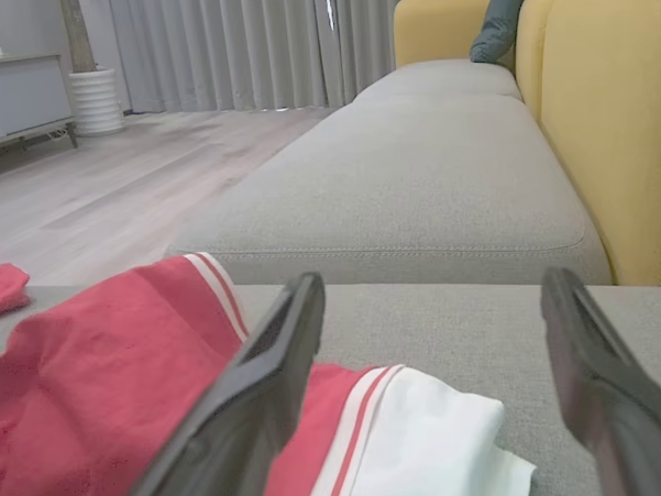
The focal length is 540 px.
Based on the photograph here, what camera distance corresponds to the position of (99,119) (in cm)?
348.5

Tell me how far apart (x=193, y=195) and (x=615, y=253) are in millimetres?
1752

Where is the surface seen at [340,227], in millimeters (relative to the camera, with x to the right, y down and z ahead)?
(13, -25, 661)

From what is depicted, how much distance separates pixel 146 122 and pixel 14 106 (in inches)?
44.68

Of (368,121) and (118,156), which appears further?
(118,156)

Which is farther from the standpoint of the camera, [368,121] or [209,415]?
[368,121]

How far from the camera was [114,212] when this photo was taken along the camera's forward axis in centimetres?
201.4

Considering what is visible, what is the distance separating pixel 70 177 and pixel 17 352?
8.334 ft

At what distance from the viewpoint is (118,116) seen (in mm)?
3572

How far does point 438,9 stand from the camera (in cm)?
261.9

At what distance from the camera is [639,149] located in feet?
1.709

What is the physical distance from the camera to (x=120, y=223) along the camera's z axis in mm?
1890

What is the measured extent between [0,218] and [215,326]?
209.2 cm

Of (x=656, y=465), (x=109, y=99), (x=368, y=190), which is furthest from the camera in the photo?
(x=109, y=99)

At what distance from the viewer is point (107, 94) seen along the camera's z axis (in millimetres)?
3483

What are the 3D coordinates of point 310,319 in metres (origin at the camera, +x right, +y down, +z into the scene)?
(-0.003, 0.013, 0.102)

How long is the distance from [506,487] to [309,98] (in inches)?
152.89

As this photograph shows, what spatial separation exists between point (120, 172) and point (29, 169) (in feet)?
1.704

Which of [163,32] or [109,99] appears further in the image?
[163,32]

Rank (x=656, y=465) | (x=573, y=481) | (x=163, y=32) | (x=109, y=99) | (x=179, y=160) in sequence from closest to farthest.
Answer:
(x=656, y=465), (x=573, y=481), (x=179, y=160), (x=109, y=99), (x=163, y=32)

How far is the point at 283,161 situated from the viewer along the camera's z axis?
3.176 feet

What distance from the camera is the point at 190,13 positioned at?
3896mm

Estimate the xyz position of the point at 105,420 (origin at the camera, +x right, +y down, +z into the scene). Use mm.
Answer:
(-88, 69, 233)
